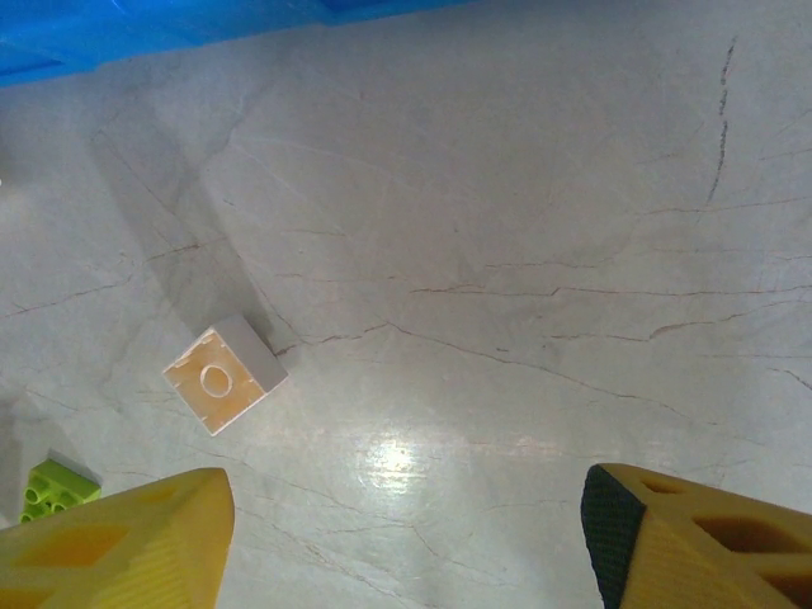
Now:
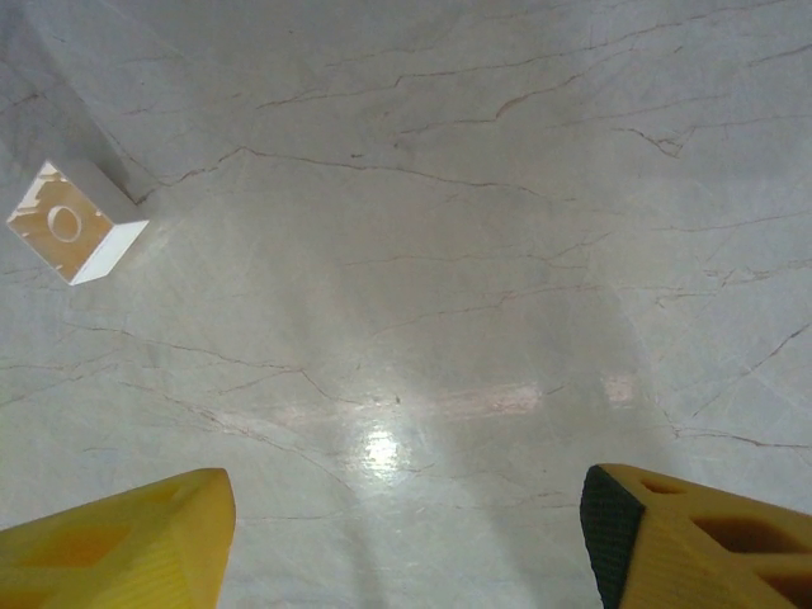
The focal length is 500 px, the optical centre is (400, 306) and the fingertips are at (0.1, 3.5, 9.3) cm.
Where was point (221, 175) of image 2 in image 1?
[364, 344]
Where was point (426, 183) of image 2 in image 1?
[569, 385]
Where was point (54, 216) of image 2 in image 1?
[207, 372]
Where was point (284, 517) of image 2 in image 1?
out of view
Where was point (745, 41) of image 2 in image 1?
out of view
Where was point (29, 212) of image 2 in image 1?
[183, 364]
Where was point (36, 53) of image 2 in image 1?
[204, 211]
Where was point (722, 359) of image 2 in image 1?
out of view
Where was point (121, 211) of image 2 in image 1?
[263, 366]
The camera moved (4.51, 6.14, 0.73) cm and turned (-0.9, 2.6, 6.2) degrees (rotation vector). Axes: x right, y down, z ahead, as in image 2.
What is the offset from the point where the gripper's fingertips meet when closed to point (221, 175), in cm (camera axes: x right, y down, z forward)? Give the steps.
In image 1: (364, 344)
Lens distortion: small
Corrected for the turn = (364, 344) rotated by (0.9, -2.6, -6.2) degrees = (345, 341)
Parallax in y = 341 - 175 = 166 px
Pixels from centre = 341 - 306 = 35 px
Depth = (focal length * move down - pixels from centre * move ahead) / parallax = (500 * 6.14 - 35 * 0.73) / 166 = (3070 - 25.55) / 166 = 3044.45 / 166 = 18.3 cm
Right of the camera = (x - centre x) * depth / focal length = (221 - 400) * 18.3 / 500 = -6.6 cm
Down from the camera = (y - centre y) * depth / focal length = (175 - 306) * 18.3 / 500 = -4.8 cm
From the fingertips = (right, down, depth) - fingertips = (-6.6, -4.8, 18.3) - (0.1, 3.5, 9.3) = (-6.7, -8.3, 9.0) cm
Is that point where the fingertips would close? no
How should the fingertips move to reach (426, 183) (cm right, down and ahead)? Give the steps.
In image 1: (569, 385)
Lens distortion: small
Corrected for the turn = (569, 385) rotated by (0.9, -2.6, -6.2) degrees = (551, 359)
Parallax in y = 359 - 183 = 176 px
Pixels from centre = 359 - 306 = 53 px
Depth = (focal length * move down - pixels from centre * move ahead) / parallax = (500 * 6.14 - 53 * 0.73) / 176 = (3070 - 38.69) / 176 = 3031.31 / 176 = 17.2 cm
Right of the camera = (x - centre x) * depth / focal length = (426 - 400) * 17.2 / 500 = 0.9 cm
Down from the camera = (y - centre y) * depth / focal length = (183 - 306) * 17.2 / 500 = -4.2 cm
From the fingertips = (right, down, depth) - fingertips = (0.9, -4.2, 17.2) - (0.1, 3.5, 9.3) = (0.8, -7.7, 7.9) cm
Is that point where the fingertips would close? no
